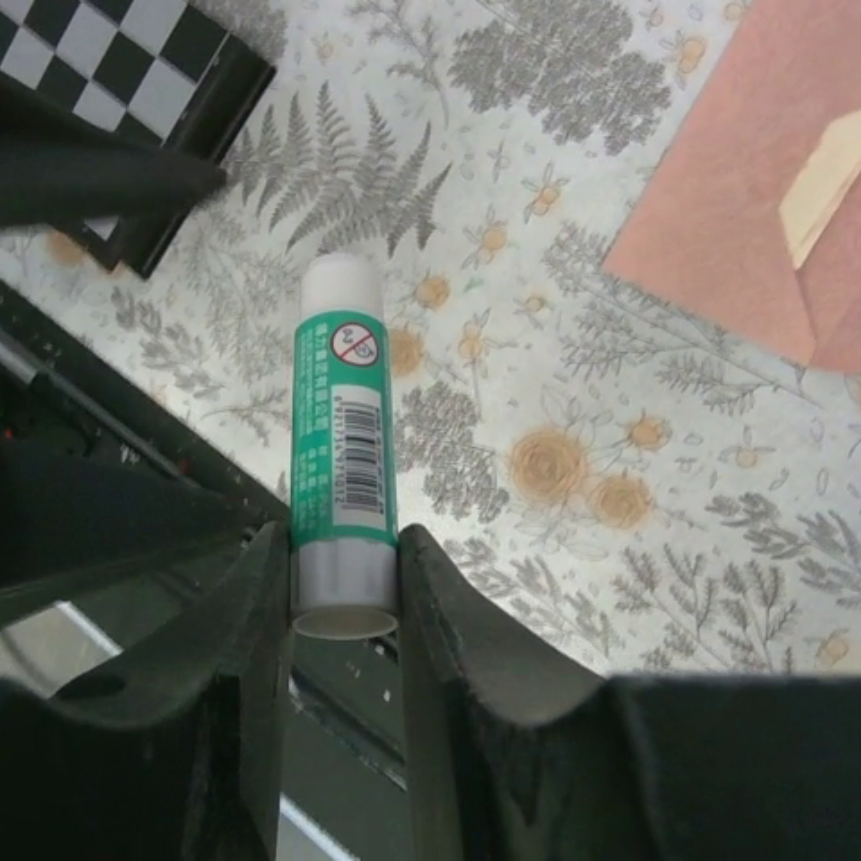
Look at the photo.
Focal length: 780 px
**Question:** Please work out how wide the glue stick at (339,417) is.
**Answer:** 1.7cm

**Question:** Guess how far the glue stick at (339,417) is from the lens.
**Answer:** 14.0cm

